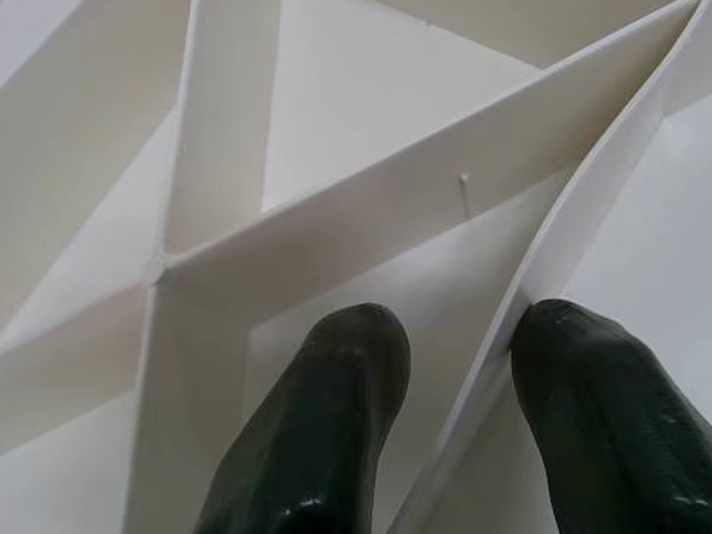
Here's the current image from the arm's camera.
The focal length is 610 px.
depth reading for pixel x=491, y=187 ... 12 centimeters
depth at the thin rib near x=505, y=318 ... 10 centimeters
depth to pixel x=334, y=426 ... 6 centimeters
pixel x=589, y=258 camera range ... 12 centimeters
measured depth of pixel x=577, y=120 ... 11 centimeters
